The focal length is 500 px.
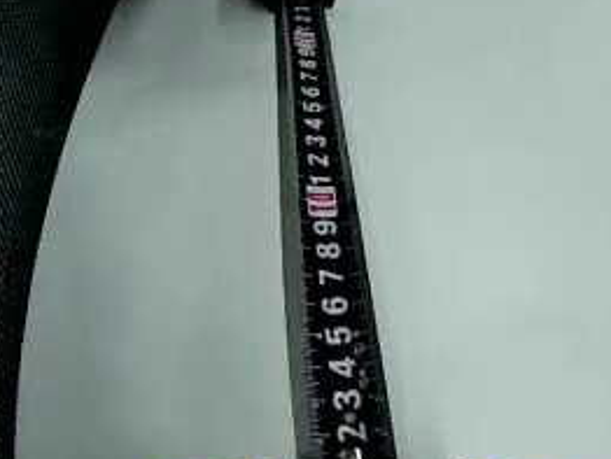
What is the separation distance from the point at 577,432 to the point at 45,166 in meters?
0.253

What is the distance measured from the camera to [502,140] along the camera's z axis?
0.640 ft

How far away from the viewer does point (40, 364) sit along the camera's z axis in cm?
15.6

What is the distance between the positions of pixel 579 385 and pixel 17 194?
0.801 feet

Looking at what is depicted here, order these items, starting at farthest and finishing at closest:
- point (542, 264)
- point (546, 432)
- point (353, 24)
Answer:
point (353, 24) > point (542, 264) > point (546, 432)

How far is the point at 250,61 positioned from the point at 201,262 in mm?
110

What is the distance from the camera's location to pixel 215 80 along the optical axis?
22.5 centimetres

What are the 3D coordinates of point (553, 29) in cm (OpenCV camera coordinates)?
(13.8, -11.5, 23.8)

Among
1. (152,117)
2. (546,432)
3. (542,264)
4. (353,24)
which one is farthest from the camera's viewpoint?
(353,24)

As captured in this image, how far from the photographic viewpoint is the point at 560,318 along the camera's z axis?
0.153 m

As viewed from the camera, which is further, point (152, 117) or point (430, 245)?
point (152, 117)

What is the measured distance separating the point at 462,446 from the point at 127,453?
0.105m

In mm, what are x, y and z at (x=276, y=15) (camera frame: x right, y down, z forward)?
(-18, -115, 249)

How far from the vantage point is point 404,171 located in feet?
0.623

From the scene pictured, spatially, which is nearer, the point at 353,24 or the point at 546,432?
the point at 546,432

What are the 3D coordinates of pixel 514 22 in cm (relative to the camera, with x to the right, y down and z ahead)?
(11.4, -11.7, 24.1)

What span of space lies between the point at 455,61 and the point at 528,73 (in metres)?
0.037

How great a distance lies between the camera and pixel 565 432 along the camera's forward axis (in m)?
0.132

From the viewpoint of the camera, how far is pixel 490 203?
17.9 centimetres

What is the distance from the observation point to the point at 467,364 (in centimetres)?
14.8

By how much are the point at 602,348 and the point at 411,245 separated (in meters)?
0.079

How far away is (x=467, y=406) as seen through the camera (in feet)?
0.462
